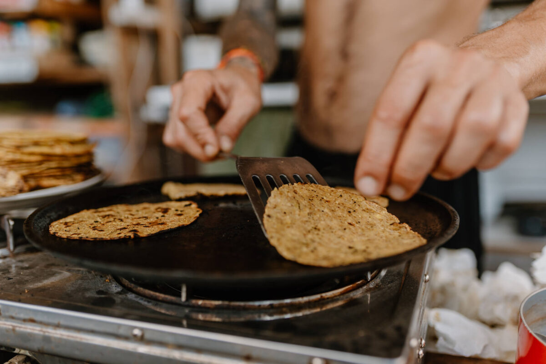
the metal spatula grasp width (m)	0.068
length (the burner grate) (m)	0.179
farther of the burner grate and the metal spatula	metal spatula
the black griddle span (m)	0.329
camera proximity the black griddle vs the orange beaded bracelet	black griddle
